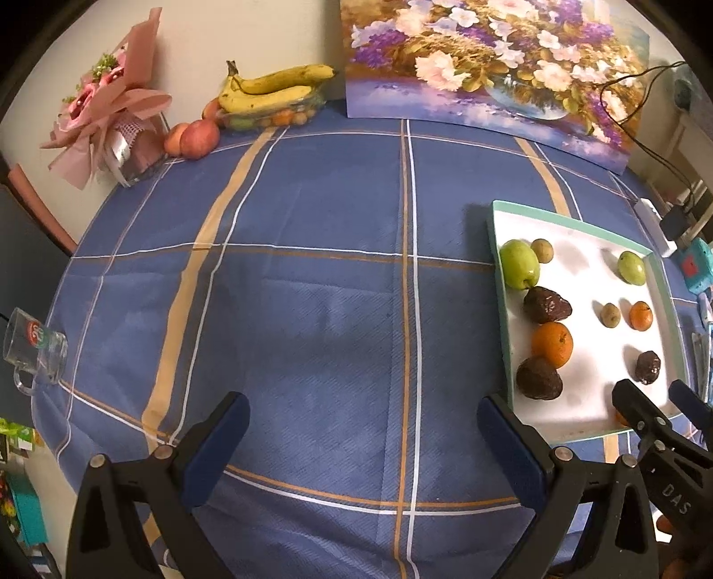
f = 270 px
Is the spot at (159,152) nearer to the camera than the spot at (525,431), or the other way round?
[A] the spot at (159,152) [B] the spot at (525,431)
[B] the spot at (525,431)
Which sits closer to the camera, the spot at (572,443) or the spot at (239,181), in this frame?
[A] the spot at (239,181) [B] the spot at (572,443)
[B] the spot at (572,443)
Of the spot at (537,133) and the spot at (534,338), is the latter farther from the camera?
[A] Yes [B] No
[B] No
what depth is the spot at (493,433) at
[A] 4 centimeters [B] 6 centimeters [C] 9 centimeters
[C] 9 centimeters
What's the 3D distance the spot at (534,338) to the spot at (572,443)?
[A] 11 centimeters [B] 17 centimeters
[A] 11 centimeters
